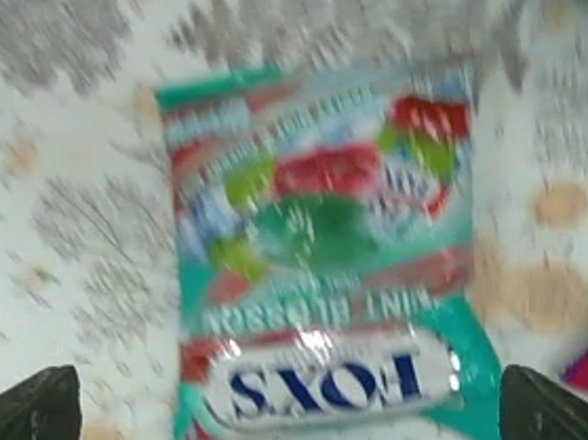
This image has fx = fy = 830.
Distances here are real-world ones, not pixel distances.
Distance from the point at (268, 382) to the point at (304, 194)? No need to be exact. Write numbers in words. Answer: seven centimetres
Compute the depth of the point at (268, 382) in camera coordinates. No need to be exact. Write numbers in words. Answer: thirty-one centimetres
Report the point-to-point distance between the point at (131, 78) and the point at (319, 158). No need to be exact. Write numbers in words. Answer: eleven centimetres
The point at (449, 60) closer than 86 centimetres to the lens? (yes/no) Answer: yes
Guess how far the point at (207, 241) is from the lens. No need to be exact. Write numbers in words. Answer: thirty-three centimetres
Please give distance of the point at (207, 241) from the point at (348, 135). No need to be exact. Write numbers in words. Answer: seven centimetres
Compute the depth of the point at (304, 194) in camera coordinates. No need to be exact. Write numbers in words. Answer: thirty-two centimetres
